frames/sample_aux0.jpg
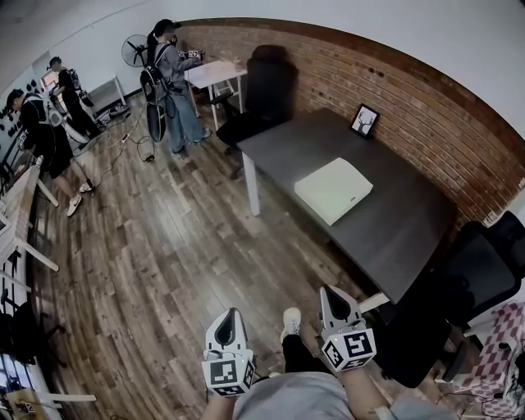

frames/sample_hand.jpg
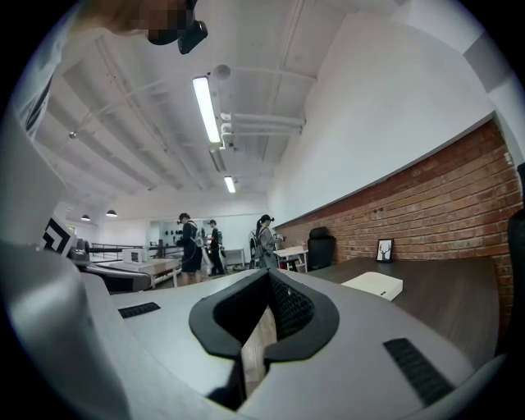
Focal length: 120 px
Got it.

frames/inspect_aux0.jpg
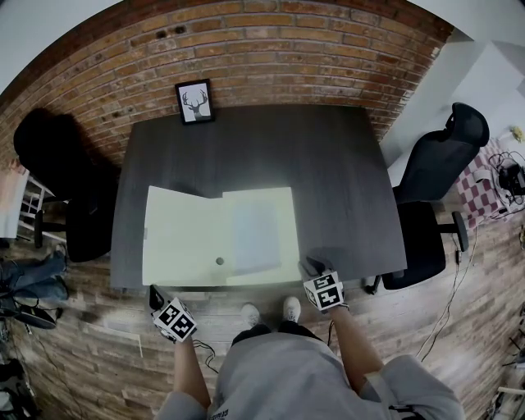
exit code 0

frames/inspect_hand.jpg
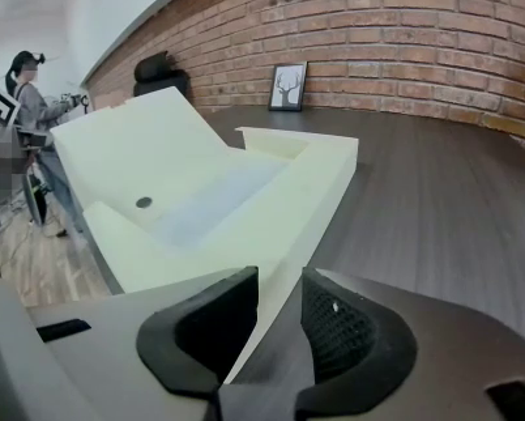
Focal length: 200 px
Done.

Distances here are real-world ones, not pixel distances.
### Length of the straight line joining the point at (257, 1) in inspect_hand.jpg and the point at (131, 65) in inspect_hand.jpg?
1.47 m

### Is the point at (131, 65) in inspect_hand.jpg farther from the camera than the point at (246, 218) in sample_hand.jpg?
No

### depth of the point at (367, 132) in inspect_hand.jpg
0.42 m

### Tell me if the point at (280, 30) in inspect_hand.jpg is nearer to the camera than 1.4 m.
Yes

